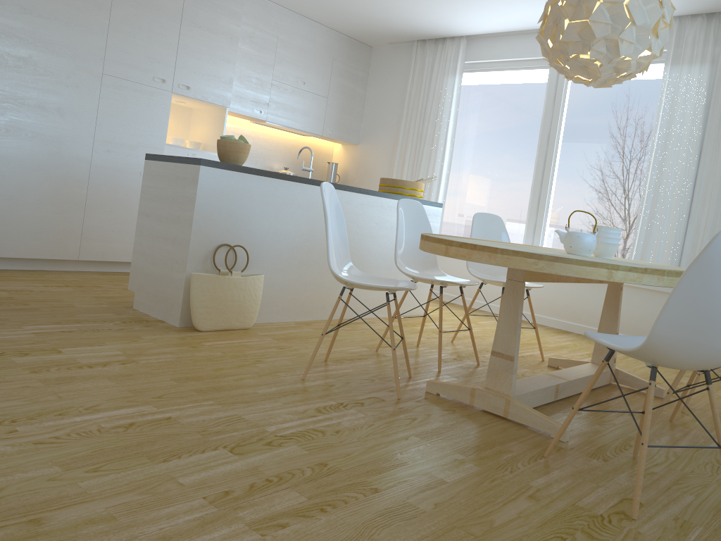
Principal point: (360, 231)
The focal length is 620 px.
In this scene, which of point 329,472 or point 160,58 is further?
point 160,58

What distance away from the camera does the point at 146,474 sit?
66.2 inches

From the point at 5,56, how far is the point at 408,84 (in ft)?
12.8

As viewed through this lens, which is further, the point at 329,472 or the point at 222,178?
the point at 222,178

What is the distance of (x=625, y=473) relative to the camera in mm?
2207

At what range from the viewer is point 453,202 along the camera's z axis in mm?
6503

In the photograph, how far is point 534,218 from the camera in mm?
5864

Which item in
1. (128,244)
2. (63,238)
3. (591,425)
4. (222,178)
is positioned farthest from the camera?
(128,244)

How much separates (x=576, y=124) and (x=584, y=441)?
12.6 ft

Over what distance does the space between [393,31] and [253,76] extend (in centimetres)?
158

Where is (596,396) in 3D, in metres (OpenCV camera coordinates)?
(1.24, 0.87, 3.28)

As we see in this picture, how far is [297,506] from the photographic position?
1627 mm

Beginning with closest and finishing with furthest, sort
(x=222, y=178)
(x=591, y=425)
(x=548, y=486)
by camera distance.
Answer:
(x=548, y=486)
(x=591, y=425)
(x=222, y=178)

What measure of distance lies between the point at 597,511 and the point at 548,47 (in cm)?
219

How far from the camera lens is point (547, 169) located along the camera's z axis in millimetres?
5815

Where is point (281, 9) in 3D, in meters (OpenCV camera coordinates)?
(-0.79, -2.21, 6.23)

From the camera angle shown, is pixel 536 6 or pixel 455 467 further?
pixel 536 6

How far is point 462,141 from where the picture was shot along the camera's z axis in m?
6.49

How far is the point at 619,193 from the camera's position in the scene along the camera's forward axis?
5399mm

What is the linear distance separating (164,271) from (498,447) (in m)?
2.18

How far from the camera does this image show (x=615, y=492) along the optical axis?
79.8 inches

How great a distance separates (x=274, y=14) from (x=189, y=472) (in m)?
5.27

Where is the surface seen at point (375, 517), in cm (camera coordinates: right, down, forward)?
(4, 75, 163)
